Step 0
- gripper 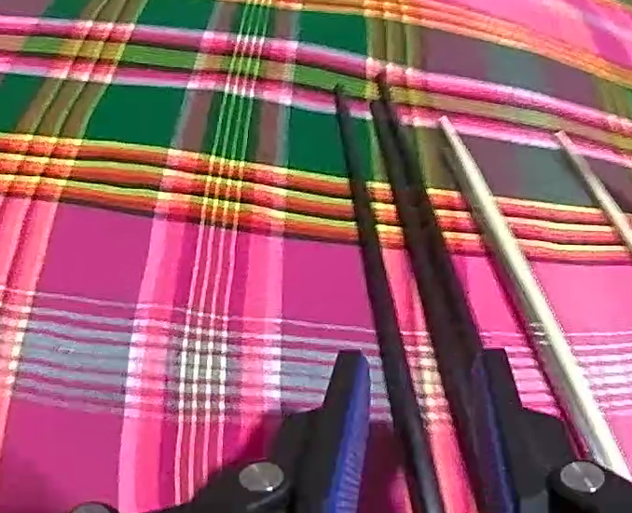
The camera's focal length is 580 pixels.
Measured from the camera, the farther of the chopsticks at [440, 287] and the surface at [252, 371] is the chopsticks at [440, 287].
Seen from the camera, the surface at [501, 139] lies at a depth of 9.7 in.
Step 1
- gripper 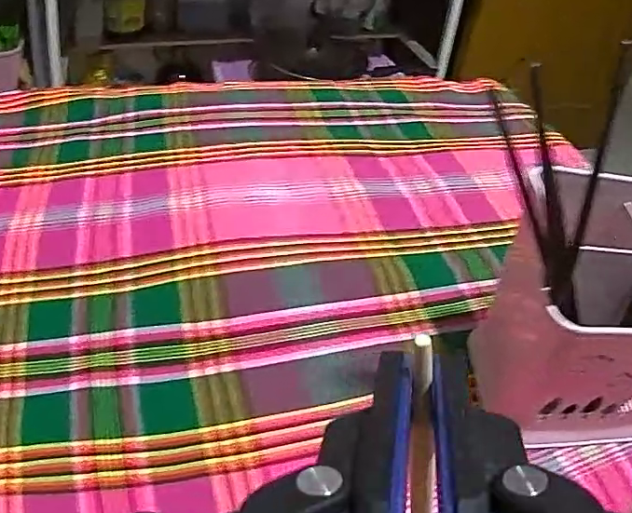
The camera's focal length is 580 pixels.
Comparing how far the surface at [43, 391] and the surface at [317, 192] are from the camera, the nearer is the surface at [43, 391].
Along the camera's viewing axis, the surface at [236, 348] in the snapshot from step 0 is 6.4 in out.
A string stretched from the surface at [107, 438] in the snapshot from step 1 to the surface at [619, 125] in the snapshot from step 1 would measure 100.0 in.
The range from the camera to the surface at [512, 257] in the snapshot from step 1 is 12.6 in.
